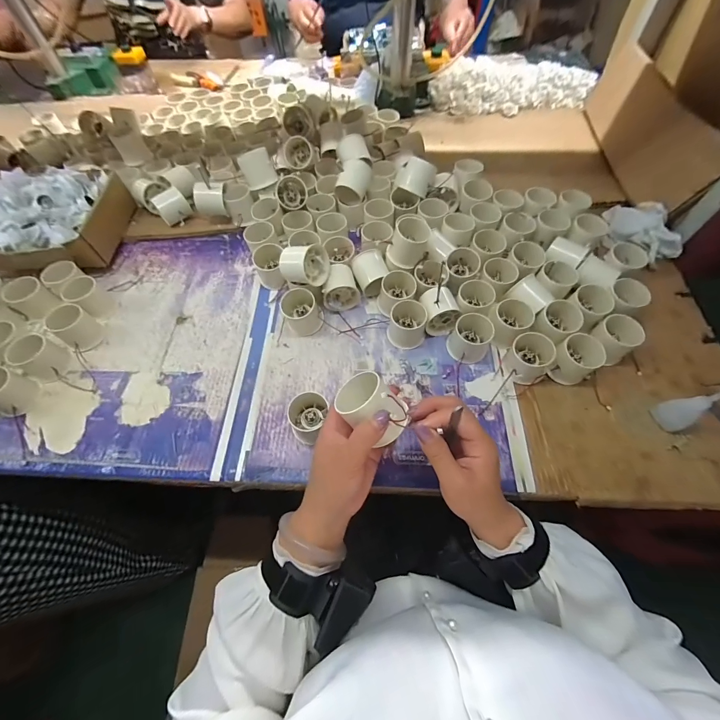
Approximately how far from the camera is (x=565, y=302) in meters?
0.450

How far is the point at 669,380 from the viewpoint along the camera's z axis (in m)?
0.450

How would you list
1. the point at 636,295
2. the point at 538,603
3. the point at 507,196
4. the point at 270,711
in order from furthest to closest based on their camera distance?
1. the point at 507,196
2. the point at 636,295
3. the point at 538,603
4. the point at 270,711

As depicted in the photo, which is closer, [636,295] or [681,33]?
[636,295]

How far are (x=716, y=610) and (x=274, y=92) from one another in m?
1.629

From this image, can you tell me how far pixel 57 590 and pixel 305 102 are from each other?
3.459 feet

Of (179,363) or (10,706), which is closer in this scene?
(179,363)

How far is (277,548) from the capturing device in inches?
11.72

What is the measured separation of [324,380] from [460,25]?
1.099m

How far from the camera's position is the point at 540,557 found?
11.73 inches

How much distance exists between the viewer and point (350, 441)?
0.282 metres

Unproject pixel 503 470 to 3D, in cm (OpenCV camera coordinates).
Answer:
(17.6, 13.5, 39.8)

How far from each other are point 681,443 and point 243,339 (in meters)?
0.601

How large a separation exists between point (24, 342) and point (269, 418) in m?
0.357

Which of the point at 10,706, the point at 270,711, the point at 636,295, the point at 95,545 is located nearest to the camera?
the point at 270,711

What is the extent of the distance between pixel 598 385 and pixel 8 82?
176.8 centimetres

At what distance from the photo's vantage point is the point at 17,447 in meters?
0.434

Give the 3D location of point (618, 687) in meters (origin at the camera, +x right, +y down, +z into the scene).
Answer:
(0.171, 0.216, 0.215)

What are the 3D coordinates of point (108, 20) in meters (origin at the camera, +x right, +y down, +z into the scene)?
(-0.939, -1.265, 1.213)

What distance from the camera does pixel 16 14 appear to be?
0.773 metres

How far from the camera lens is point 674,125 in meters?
0.532

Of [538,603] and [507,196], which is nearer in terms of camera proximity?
[538,603]

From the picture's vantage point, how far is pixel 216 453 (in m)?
0.422
